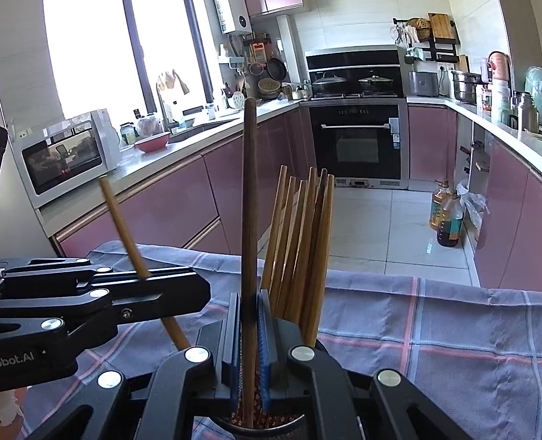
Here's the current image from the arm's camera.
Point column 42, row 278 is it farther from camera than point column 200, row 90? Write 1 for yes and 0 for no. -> 0
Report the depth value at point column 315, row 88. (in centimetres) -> Roughly 231 centimeters from the viewpoint.
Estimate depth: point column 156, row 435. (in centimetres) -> 4 centimeters, roughly.
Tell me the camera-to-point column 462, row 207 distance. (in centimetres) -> I'd say 140 centimeters.
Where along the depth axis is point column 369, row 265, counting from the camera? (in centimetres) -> The depth is 150 centimeters.
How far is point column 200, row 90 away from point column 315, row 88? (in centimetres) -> About 101 centimeters, straight-line.
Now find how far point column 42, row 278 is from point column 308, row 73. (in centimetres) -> They're about 289 centimeters apart.
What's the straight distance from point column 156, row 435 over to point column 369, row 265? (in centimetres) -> Around 158 centimeters, point to point.
